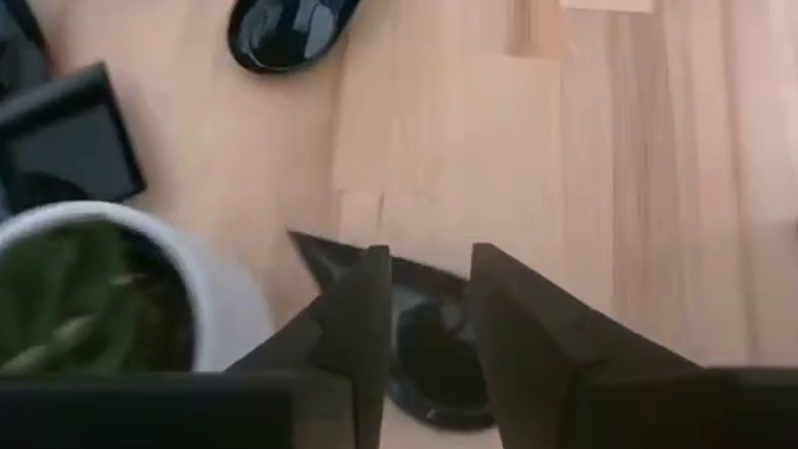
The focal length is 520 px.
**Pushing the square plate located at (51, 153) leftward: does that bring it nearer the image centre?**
no

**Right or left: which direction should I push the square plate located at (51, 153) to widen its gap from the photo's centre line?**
left

